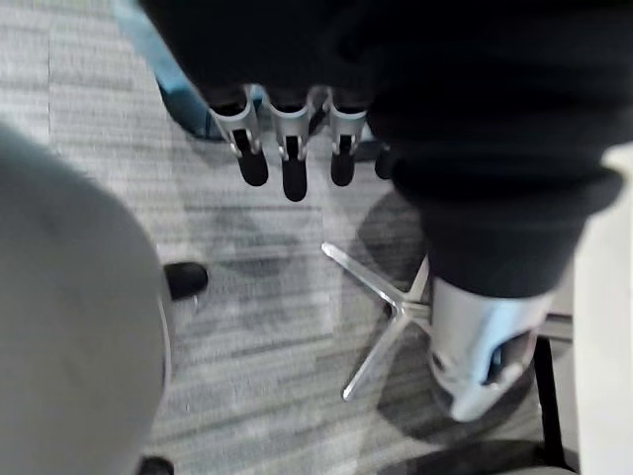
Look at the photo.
Please identify which of pixel [82, 166] and pixel [49, 387] is nearest the camera.
=> Pixel [49, 387]
distance from camera to pixel [110, 103]?
=> 20 inches
What's the camera depth reading for pixel [558, 205]?
=> 2 inches
Can you measure pixel [500, 142] to pixel [382, 231]?
=> 27 inches
Out of pixel [500, 142] and pixel [392, 339], which is closer in?
=> Pixel [500, 142]
What's the distance to pixel [382, 231] from the camera position?
=> 29 inches
